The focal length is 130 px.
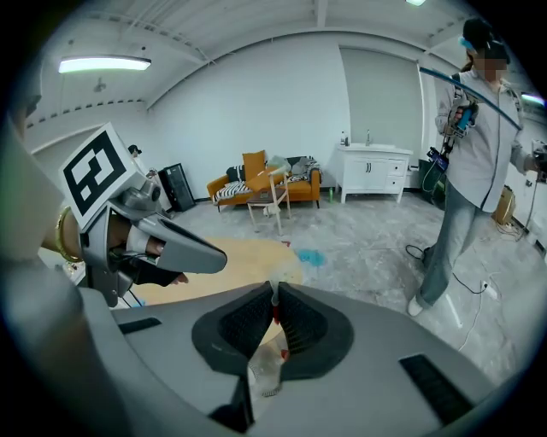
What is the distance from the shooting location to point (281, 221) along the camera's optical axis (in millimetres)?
1640

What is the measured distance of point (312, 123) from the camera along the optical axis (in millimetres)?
1657

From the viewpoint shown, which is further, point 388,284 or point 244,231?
point 244,231

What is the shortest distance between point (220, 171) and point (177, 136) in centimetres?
131.6

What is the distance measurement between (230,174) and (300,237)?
6.042 ft

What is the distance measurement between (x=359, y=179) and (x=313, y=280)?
4.855 ft

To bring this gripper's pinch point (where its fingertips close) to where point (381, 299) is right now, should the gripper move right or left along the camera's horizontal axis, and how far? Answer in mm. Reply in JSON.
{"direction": "right", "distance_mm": 714}

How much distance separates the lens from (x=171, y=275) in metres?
0.115

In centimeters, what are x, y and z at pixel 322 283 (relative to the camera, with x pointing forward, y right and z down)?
(85.2, 33.8, 46.4)

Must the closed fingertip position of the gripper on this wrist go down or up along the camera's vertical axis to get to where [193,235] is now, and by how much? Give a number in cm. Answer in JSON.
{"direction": "up", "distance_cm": 3.2}

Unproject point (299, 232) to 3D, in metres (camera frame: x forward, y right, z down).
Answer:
(1.392, 0.256, 0.137)

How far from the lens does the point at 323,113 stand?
1.544m

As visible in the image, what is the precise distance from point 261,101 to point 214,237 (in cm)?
215.2

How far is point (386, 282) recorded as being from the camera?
2.349 feet

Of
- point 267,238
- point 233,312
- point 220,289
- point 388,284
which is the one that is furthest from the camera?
point 267,238

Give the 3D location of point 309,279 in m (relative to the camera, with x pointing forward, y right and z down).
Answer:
(0.905, 0.253, 0.449)

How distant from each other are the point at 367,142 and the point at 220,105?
2512mm

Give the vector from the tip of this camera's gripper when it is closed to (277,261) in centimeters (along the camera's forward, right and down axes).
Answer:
(43.2, 1.2, 12.6)

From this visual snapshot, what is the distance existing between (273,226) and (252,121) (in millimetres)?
1754

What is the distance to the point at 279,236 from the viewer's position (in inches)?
54.88

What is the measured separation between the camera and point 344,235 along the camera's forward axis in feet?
4.002

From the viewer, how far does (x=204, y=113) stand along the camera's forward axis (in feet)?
5.841

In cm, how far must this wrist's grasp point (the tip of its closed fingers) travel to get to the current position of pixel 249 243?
57.9

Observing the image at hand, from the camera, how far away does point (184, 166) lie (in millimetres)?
2430

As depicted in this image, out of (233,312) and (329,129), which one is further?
(329,129)

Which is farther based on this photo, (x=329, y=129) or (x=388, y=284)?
(x=329, y=129)

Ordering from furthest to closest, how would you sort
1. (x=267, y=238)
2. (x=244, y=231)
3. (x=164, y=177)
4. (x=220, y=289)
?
(x=164, y=177) > (x=244, y=231) > (x=267, y=238) > (x=220, y=289)
